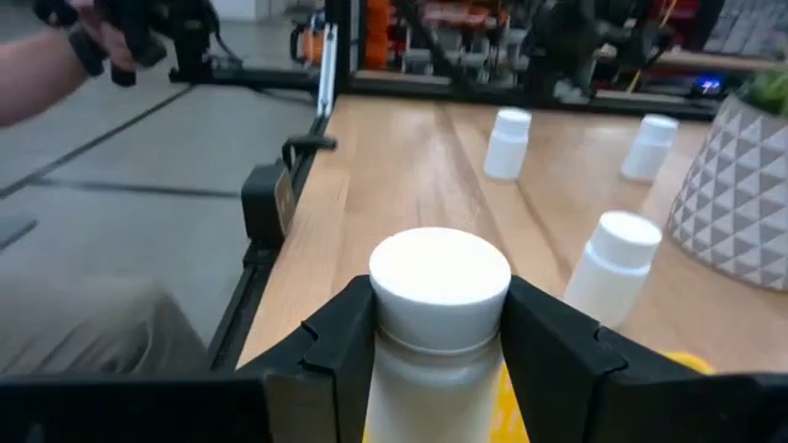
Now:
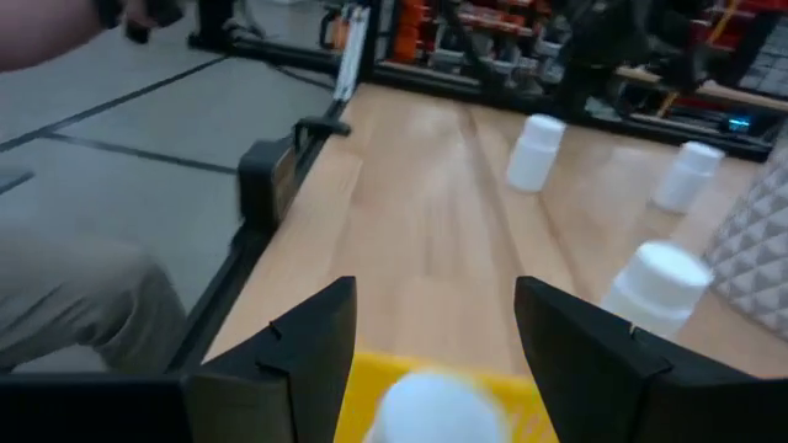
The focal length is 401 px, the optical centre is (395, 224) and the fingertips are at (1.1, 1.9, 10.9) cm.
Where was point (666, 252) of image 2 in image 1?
[624, 218]
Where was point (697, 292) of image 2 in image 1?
[652, 250]
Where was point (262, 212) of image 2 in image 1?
[269, 230]
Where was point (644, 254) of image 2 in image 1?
[604, 224]
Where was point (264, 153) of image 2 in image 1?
[264, 176]
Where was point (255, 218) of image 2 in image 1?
[262, 236]
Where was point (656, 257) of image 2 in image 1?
[615, 225]
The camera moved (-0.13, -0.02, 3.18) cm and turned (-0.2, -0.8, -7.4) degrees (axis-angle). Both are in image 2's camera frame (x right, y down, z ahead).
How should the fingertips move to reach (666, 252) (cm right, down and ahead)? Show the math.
Same point in image 1: (624, 218)
Lens distortion: small
With the camera's turn undone = (624, 218) rotated by (0.2, 0.8, 7.4) degrees = (630, 247)
Disparity in x = 630 − 666 = -36 px
Pixels from centre = 630 − 395 = 235 px
Depth = (focal length × move right − pixels from centre × move ahead) ÷ disparity = (401 × (-0.13) − 235 × 3.18) ÷ (-36) = (-52.13 − 747.3) ÷ (-36) = -799.43 ÷ (-36) = 22.2 cm
Right of the camera ≈ 15.2 cm
Down from the camera ≈ 1.6 cm
From the fingertips = (right, down, depth) − fingertips = (15.2, 1.6, 22.2) − (1.1, 1.9, 10.9) = (14.1, -0.3, 11.3) cm
Between the fingers? no
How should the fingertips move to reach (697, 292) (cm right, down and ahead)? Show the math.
Same point in image 1: (652, 250)
Lens distortion: small
With the camera's turn undone = (652, 250) rotated by (0.2, 0.8, 7.4) degrees = (654, 282)
Disparity in x = 654 − 697 = -43 px
Pixels from centre = 654 − 395 = 259 px
Depth = (focal length × move right − pixels from centre × move ahead) ÷ disparity = (401 × (-0.13) − 259 × 3.18) ÷ (-43) = (-52.13 − 823.62) ÷ (-43) = -875.75 ÷ (-43) = 20.4 cm
Right of the camera = (x − centre x) × depth ÷ focal length = (697 − 395) × 20.4 ÷ 401 = 15.4 cm
Down from the camera = (y − centre y) × depth ÷ focal length = (292 − 224) × 20.4 ÷ 401 = 3.5 cm
From the fingertips = (right, down, depth) − fingertips = (15.4, 3.5, 20.4) − (1.1, 1.9, 10.9) = (14.3, 1.6, 9.5) cm
Between the fingers? no
